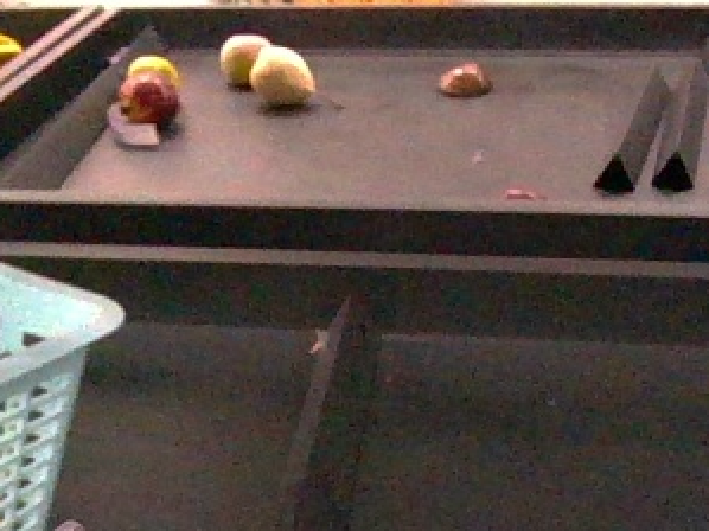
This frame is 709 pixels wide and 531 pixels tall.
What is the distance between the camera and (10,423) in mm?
436

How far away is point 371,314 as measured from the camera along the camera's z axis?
842mm

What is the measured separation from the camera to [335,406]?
69.8cm

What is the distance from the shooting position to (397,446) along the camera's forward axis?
0.732 meters

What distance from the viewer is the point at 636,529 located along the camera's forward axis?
0.639 meters
